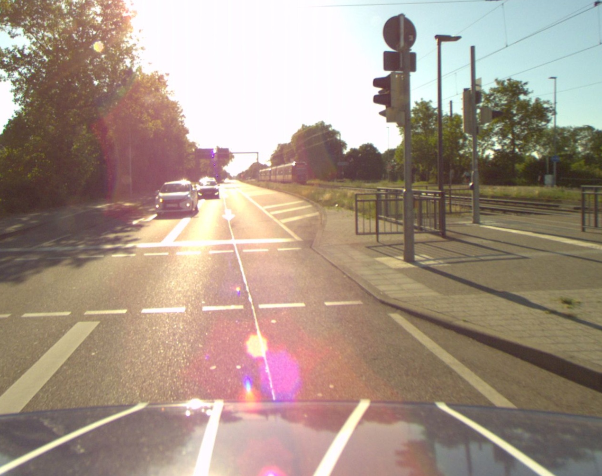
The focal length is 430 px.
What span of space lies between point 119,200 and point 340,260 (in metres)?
24.5

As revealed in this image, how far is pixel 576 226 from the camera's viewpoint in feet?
40.6

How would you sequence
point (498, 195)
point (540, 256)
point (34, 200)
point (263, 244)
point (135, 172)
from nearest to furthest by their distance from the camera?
point (540, 256)
point (263, 244)
point (34, 200)
point (498, 195)
point (135, 172)

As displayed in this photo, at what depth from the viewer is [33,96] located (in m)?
19.3

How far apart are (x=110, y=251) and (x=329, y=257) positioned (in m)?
5.22

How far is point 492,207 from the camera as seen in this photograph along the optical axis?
18914 millimetres

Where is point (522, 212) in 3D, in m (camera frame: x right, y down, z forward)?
(7.60, -1.04, 17.25)

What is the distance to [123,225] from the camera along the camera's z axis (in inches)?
614

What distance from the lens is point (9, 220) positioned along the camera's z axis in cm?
1513

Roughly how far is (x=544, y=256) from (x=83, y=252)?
373 inches

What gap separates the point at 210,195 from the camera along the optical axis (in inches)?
1280

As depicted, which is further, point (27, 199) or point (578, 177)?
point (578, 177)

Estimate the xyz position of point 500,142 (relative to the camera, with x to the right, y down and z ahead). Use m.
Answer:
(20.17, -10.28, 49.31)

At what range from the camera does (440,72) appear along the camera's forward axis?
34.6 feet

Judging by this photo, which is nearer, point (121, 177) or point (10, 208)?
point (10, 208)

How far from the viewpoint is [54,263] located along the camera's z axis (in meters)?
8.53

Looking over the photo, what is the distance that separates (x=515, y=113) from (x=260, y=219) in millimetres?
39789

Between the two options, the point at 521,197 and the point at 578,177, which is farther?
the point at 578,177

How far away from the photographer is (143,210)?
2213cm

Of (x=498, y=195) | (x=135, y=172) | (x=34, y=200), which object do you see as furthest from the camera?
(x=135, y=172)

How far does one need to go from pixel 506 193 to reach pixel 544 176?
23958 millimetres

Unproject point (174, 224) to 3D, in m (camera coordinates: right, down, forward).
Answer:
(-4.73, -0.46, 15.31)

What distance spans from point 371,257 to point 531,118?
4863cm
